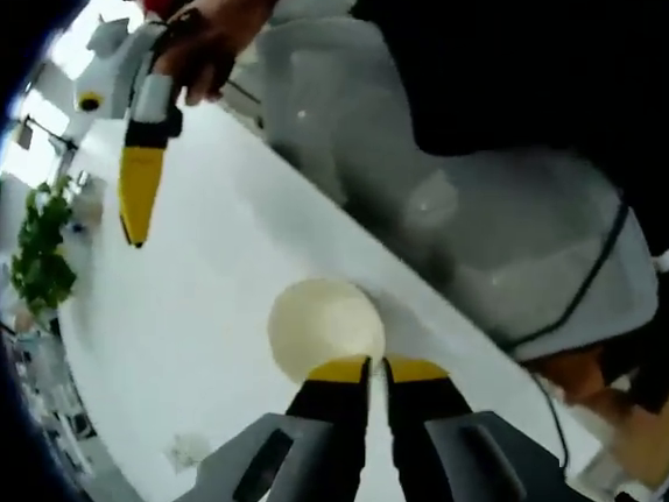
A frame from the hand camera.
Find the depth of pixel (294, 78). 0.220 metres
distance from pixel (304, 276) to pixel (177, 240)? 0.224 metres
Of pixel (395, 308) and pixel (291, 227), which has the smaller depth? pixel (395, 308)
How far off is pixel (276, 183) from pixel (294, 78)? 0.129 metres
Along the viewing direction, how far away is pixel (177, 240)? 0.327 metres
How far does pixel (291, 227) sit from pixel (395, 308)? 0.143 metres
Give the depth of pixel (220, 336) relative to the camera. 0.279 metres
